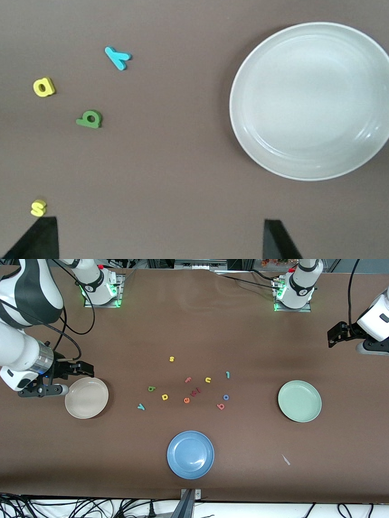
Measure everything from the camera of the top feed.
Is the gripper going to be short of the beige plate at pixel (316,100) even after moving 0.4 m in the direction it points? No
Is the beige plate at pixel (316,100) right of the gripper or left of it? The answer is right.
